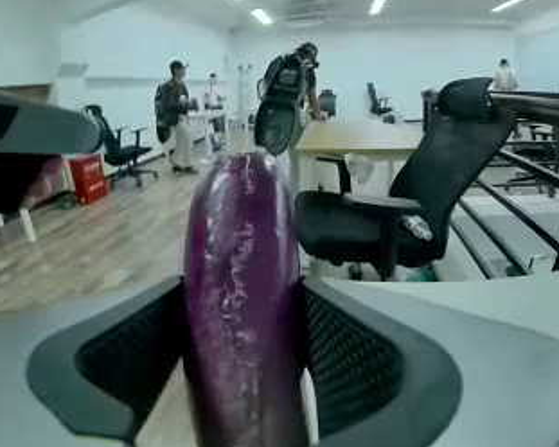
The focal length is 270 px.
* **spatial distance the surface at 44,297 to the surface at 344,130:** 2.34m
* **the surface at 425,232 camera depth:** 1.02m
* **depth margin the surface at 81,27 over the surface at 44,297:** 0.76m
* **camera-to-surface at 72,9 distance:** 1.88m
